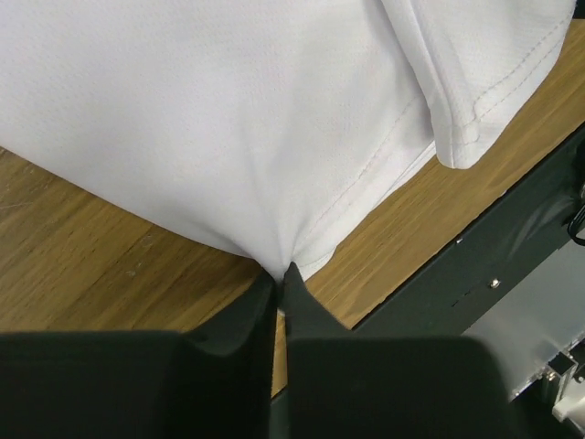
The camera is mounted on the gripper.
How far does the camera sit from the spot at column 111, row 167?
0.097 m
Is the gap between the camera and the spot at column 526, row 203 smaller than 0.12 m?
No
